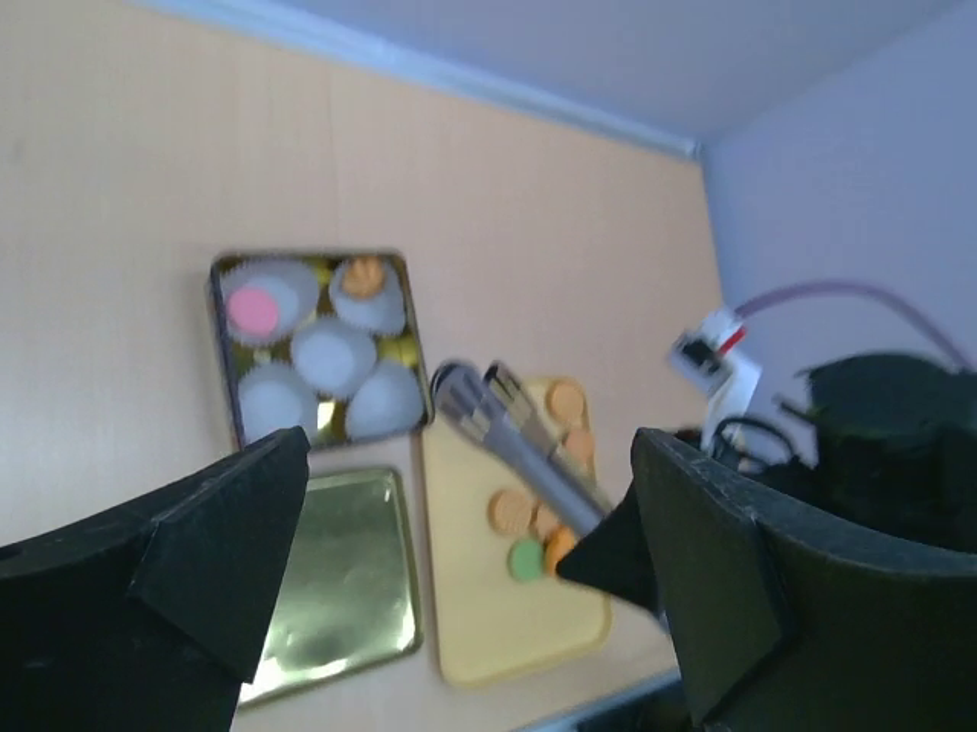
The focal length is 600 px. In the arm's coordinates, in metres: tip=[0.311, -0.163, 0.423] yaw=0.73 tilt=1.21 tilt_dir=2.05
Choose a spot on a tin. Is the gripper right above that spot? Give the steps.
Tin: at (315, 349)
Going straight down, the gripper lands at: (216, 499)
Gap right in the picture ≈ 0.065 m
Gap up in the picture ≈ 0.130 m
Picture right, in the arm's axes = (cos(yaw), sin(yaw)) = (cos(0.73), sin(0.73)) = (0.745, 0.667)
Picture up, in the arm's axes = (-sin(yaw), cos(yaw)) = (-0.667, 0.745)
Move = gap right × picture right + gap up × picture up = 0.065 × (0.745, 0.667) + 0.130 × (-0.667, 0.745) = (-0.038, 0.140) m
Goal = tip + move = (0.311, -0.163) + (-0.038, 0.140) = (0.273, -0.023) m
Distance to move = √((-0.038)² + 0.140²) = 0.145 m
Lined up (within 0.02 m)? 0.145 ≥ 0.02, so no
